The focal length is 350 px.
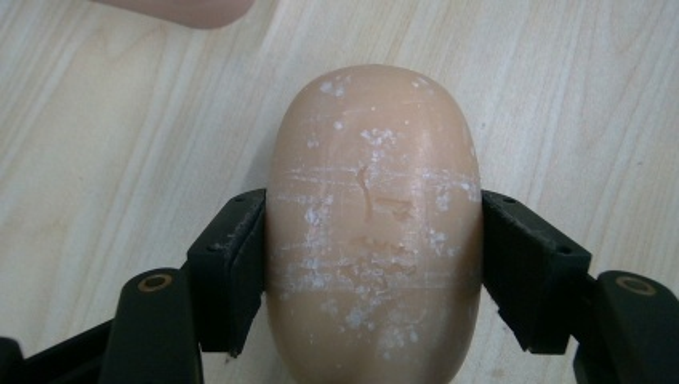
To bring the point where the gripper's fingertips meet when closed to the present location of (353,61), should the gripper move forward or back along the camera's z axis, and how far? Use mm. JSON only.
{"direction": "forward", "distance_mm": 18}

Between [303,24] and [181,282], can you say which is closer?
[181,282]

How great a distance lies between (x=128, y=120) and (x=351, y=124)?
96 mm

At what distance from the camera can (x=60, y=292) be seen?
0.122 m

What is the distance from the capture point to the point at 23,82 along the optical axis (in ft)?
0.424

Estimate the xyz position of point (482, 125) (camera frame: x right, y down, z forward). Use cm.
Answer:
(5.3, -2.5, 13.0)

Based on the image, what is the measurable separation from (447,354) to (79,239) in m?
0.128

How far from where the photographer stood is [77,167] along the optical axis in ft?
0.415

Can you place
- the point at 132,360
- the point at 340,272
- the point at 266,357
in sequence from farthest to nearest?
the point at 266,357
the point at 340,272
the point at 132,360

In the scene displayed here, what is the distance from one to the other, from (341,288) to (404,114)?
0.041 metres

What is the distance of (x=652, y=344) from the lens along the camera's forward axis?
5.1cm

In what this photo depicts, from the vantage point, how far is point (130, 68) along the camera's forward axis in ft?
0.427

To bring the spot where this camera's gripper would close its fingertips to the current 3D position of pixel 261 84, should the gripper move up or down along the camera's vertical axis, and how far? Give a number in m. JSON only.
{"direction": "up", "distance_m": 0.048}

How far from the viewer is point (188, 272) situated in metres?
0.067

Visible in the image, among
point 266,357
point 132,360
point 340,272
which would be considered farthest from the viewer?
point 266,357

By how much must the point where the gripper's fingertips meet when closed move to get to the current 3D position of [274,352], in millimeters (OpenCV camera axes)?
(-32, 49, 8)

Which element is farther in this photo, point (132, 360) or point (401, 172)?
point (401, 172)

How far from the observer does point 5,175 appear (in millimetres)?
126

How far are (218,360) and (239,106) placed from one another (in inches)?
3.57

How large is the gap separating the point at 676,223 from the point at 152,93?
20.0cm

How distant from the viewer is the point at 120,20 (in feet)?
0.433

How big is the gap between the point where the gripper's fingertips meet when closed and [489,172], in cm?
5.0

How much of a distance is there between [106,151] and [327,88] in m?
0.094

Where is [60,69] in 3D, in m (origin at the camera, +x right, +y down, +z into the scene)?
(-0.105, -0.046, 0.130)

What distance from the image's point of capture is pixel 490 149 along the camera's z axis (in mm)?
129

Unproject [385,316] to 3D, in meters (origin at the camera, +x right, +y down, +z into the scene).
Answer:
(0.009, 0.025, 0.071)

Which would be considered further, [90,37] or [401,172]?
[90,37]
